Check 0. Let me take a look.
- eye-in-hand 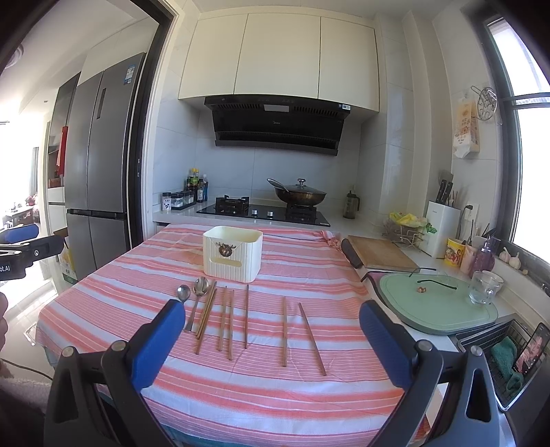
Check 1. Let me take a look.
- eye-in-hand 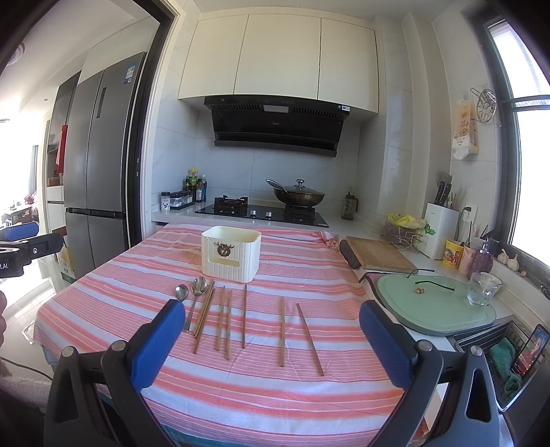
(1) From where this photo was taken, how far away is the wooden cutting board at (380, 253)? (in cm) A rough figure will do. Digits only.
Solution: 72
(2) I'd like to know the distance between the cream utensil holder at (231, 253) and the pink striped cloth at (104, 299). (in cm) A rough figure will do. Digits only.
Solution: 38
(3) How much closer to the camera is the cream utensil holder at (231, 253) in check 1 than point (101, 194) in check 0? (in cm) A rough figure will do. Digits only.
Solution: 44
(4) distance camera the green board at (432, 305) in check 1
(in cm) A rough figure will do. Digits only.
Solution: 39
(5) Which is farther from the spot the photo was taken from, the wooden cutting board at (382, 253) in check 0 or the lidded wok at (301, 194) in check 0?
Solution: lidded wok
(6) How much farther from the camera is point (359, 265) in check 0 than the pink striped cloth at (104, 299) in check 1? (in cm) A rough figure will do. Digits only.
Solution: 26
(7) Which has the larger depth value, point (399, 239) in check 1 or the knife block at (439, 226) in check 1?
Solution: point (399, 239) in check 1
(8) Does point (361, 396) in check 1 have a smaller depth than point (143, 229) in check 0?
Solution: yes
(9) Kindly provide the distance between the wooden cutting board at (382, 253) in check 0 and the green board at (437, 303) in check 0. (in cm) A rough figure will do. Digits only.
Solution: 33
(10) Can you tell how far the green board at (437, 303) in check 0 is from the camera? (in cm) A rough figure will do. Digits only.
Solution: 39
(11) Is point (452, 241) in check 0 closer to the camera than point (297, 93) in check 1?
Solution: yes
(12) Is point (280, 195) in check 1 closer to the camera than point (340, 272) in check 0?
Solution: no
